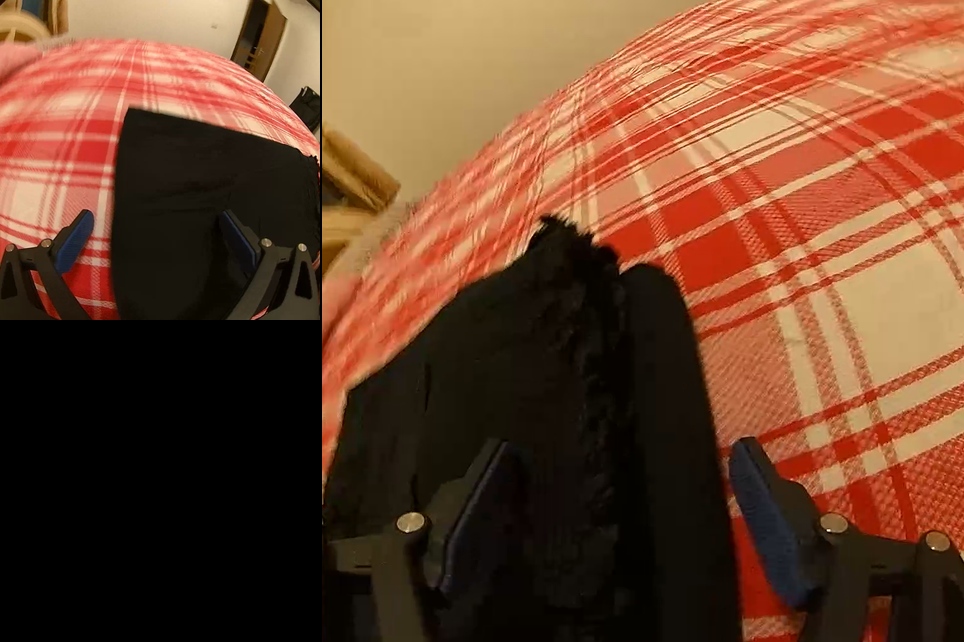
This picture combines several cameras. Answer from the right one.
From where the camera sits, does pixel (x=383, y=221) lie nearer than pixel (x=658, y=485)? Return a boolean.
False
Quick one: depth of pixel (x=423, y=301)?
About 401 mm from the camera.
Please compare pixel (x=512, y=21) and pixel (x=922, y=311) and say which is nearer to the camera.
That would be pixel (x=922, y=311).
